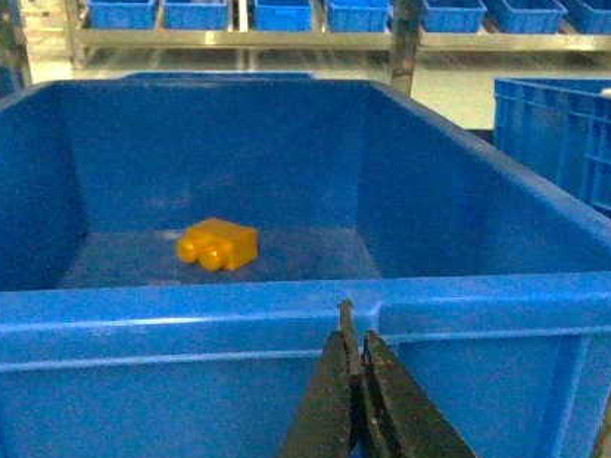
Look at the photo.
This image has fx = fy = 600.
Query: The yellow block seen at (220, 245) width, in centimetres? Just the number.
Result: 7.8
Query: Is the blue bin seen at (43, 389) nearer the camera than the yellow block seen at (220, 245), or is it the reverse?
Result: blue bin
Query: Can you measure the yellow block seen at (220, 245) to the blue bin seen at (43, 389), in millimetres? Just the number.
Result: 388
